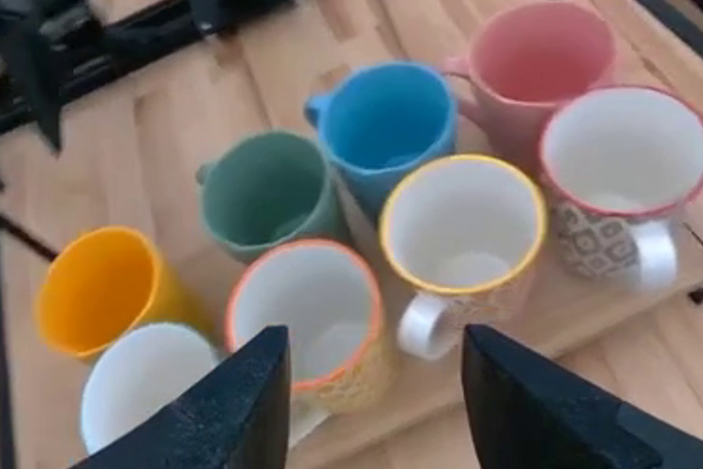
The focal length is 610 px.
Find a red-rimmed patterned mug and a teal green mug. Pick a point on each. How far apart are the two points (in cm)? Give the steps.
Red-rimmed patterned mug: at (628, 144), depth ~ 33.7 cm
Teal green mug: at (268, 194), depth ~ 43.5 cm
Gap in the image plane ~ 21.0 cm
Depth gap = 43.5 - 33.7 = 9.8 cm
Total distance = sqrt(gap in the image plane**2 + depth gap**2) = sqrt(21.0**2 + 9.8**2) = 23.2 cm
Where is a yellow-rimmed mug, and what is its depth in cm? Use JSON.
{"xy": [466, 210], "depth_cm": 35.8}
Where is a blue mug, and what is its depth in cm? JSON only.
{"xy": [381, 119], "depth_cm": 43.6}
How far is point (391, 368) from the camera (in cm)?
37.7
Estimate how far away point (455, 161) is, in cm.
34.8
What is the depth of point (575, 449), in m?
0.068
